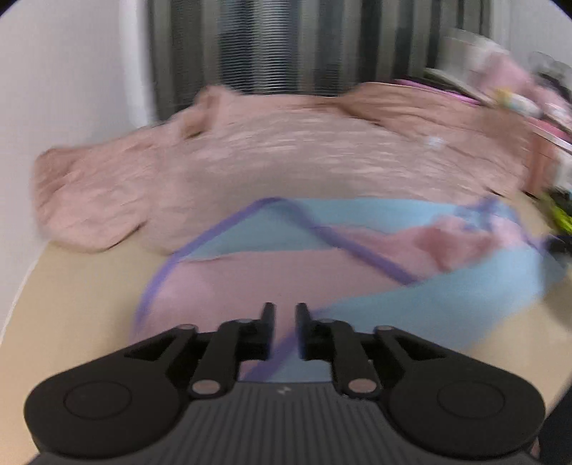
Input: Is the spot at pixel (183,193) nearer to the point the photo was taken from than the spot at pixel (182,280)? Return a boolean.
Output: False
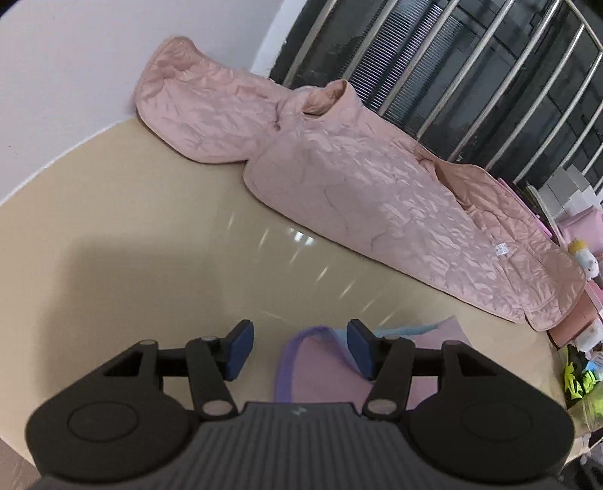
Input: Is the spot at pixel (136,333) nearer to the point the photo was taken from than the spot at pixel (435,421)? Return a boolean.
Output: False
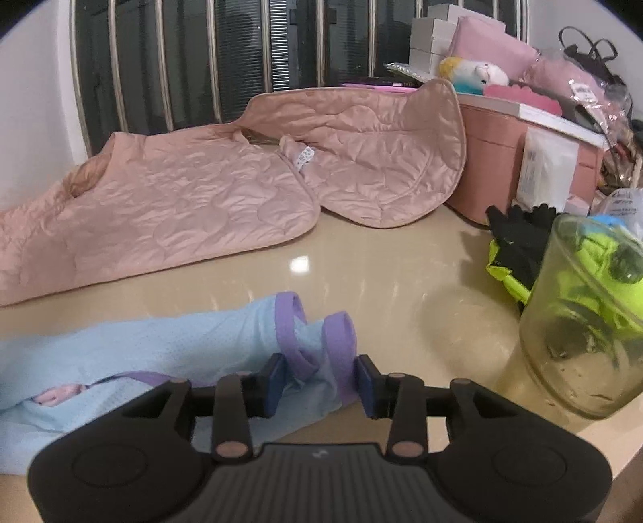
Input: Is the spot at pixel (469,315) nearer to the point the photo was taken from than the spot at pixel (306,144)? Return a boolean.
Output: True
